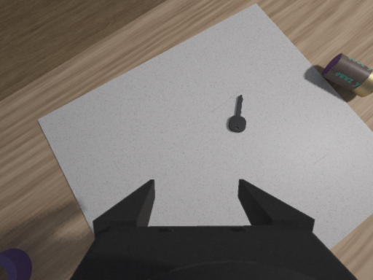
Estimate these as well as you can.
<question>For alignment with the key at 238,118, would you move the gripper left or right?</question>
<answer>The answer is right.</answer>
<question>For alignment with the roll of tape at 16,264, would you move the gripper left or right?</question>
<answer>The answer is left.</answer>
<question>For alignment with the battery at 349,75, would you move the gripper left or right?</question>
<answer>The answer is right.</answer>
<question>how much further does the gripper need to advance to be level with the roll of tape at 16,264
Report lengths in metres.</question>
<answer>Approx. 0.028 m.</answer>
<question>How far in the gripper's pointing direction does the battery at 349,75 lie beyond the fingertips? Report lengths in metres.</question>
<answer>0.119 m along the approach axis.</answer>
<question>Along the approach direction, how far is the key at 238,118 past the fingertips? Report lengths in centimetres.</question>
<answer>Roughly 11.6 cm ahead of the tips.</answer>
